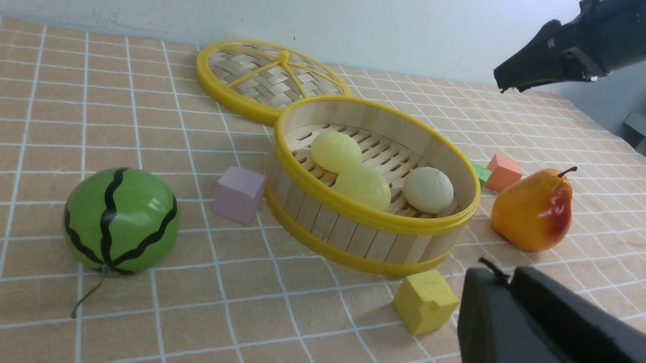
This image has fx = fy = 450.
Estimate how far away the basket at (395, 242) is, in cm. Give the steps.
Actual size ≈ 19.3 cm
Opposite edges: (273, 139), (460, 233)
Size in the image = √((460 - 273)² + (233 - 139)²) = 209 px
Depth = focal length · actual size / size in the image = 450 · 19.3 / 209 = 41.6 cm
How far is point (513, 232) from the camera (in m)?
0.490
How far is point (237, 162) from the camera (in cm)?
48.7
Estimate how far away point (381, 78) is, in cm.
79.7
